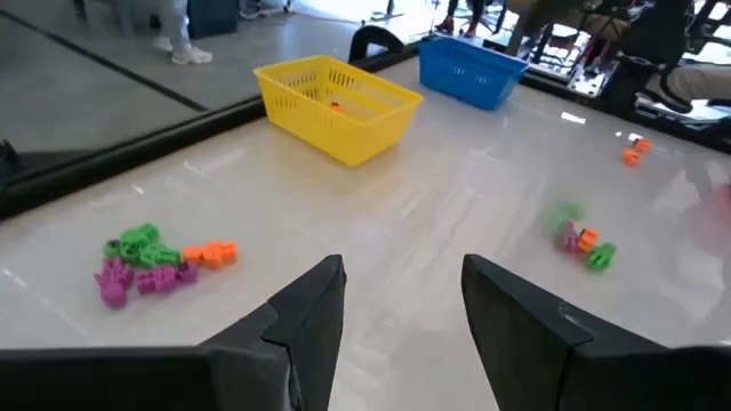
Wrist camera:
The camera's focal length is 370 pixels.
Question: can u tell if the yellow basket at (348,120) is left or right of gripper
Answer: Easy: left.

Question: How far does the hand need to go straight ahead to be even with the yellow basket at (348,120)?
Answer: The yellow basket at (348,120) is 26 cm ahead.

